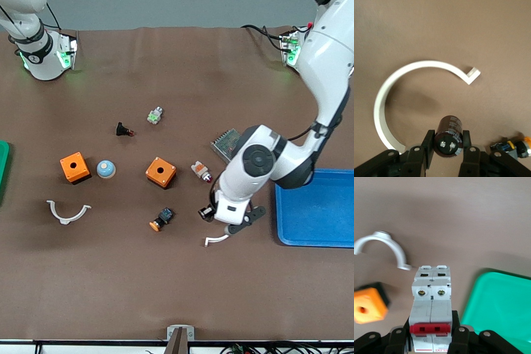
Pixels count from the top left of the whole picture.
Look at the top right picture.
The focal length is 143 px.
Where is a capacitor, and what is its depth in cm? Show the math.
Pixel: (449, 134)
Edges: (434, 136), (462, 136)
Apparent size = 462 - 434 = 28 px
Actual size ≈ 2.7 cm
Distance from the camera = focal length · actual size / apparent size = 143 · 2.7 / 28 = 13.8 cm
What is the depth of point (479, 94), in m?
0.243
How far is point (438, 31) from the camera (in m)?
0.213
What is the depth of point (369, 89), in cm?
21.1
